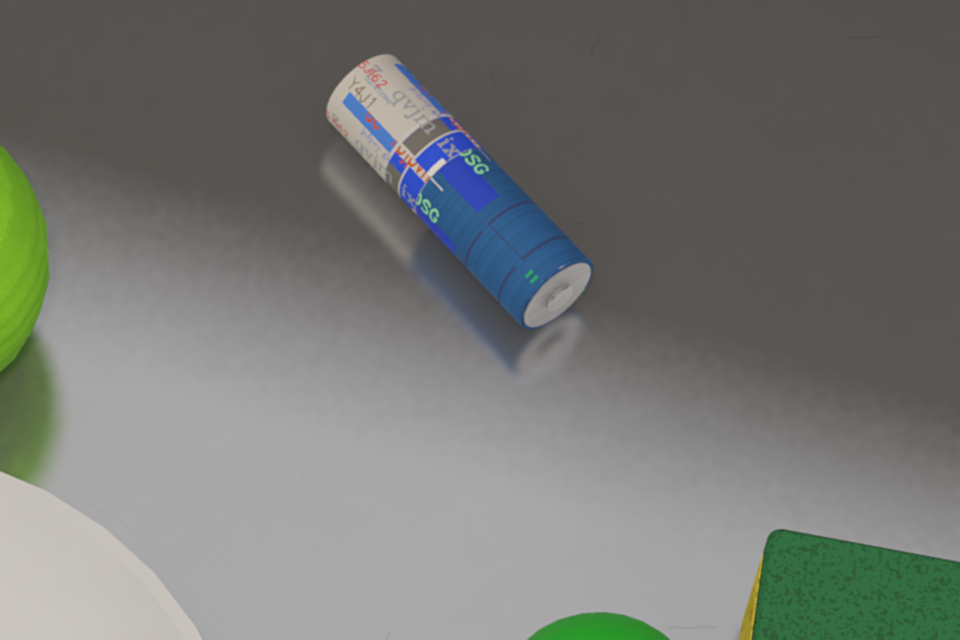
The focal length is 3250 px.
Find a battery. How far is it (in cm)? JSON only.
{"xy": [459, 191], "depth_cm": 71.4}
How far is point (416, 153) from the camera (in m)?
0.720
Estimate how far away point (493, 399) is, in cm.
70.9
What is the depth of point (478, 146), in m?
0.724
